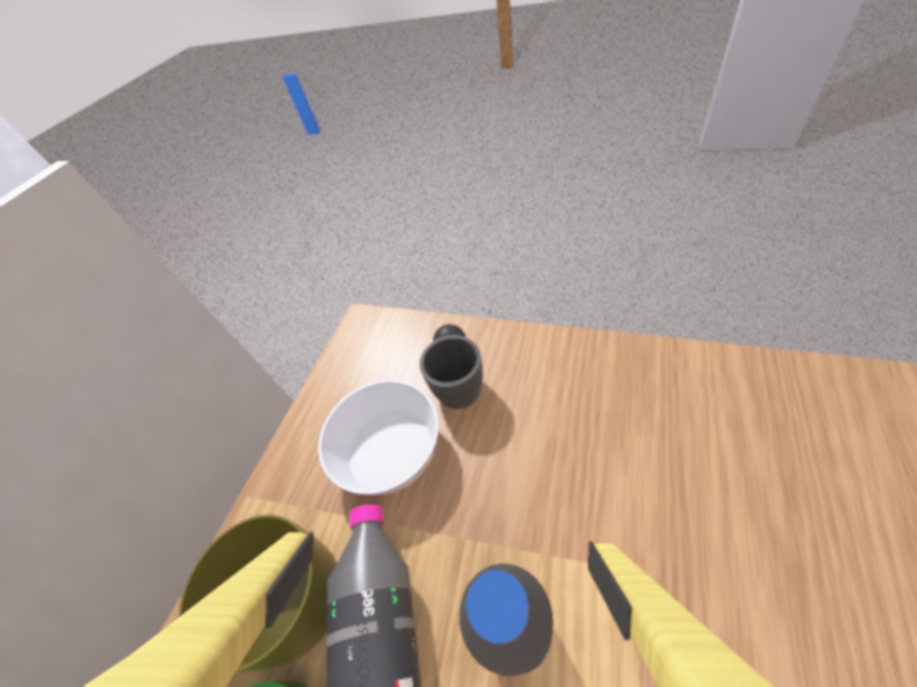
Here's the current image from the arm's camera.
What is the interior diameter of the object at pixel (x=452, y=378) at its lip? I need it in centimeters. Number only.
5.9

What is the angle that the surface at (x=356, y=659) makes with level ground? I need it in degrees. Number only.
2

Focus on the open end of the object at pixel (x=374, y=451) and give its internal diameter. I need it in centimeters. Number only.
12.1

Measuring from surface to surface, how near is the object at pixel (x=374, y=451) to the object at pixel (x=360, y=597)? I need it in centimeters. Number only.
1.1

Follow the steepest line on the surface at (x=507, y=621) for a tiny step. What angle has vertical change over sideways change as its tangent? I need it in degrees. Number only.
0

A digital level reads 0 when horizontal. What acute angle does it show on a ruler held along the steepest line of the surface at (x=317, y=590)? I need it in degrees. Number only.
89

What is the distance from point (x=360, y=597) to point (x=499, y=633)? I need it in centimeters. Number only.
15.9

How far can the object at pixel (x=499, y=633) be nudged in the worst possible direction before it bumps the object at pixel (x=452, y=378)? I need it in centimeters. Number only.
17.9

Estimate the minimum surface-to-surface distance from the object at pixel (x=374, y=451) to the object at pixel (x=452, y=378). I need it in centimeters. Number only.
0.8

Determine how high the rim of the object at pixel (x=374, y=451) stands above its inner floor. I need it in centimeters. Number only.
4.2

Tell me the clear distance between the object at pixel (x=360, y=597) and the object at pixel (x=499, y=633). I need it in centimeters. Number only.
4.8

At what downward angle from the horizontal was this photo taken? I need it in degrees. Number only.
51

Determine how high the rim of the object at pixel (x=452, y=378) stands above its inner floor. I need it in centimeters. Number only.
6.0

